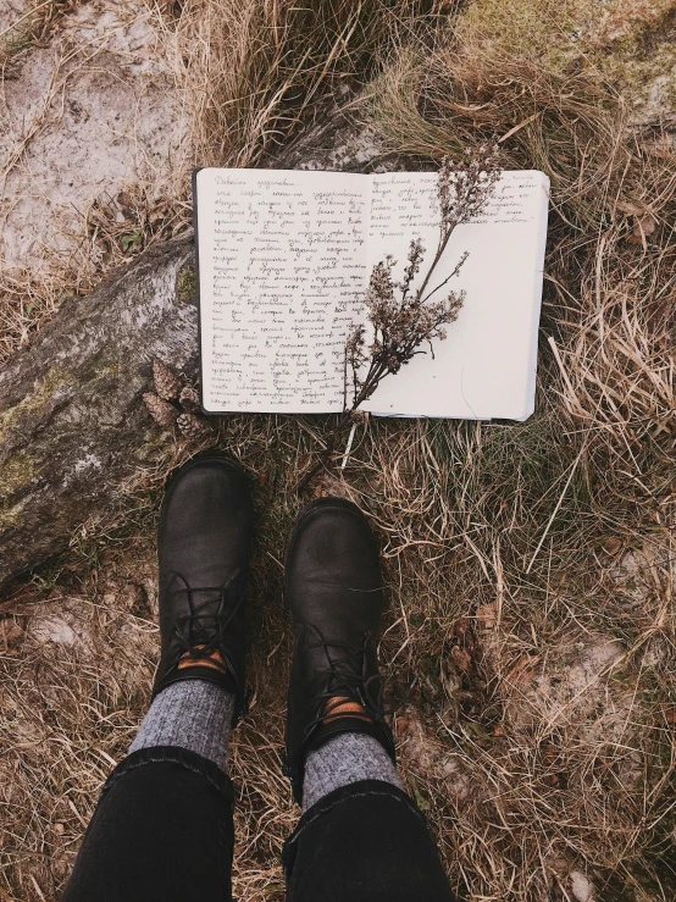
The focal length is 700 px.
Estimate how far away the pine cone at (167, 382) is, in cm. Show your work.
Opposite edges: (159, 359), (167, 400)
Physical size ≈ 3.7 cm
Size in the image = sqrt((167 - 159)^2 + (400 - 359)^2) = 42 px
Distance = focal length * physical size / size in the image = 700 * 3.7 / 42 = 61.7 cm
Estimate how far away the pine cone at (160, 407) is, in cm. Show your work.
Opposite edges: (142, 396), (176, 419)
Physical size ≈ 3.7 cm
Size in the image = sqrt((176 - 142)^2 + (419 - 396)^2) = 41 px
Distance = focal length * physical size / size in the image = 700 * 3.7 / 41 = 63.2 cm
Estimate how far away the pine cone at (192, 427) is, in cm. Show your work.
Opposite edges: (178, 416), (208, 433)
Physical size ≈ 3.2 cm
Size in the image = sqrt((208 - 178)^2 + (433 - 416)^2) = 34 px
Distance = focal length * physical size / size in the image = 700 * 3.2 / 34 = 65.9 cm
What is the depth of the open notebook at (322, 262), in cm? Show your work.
Opposite edges: (199, 293), (542, 293)
Physical size ≈ 30.2 cm
Size in the image = 542 - 199 = 343 px
Distance = focal length * physical size / size in the image = 700 * 30.2 / 343 = 61.6 cm
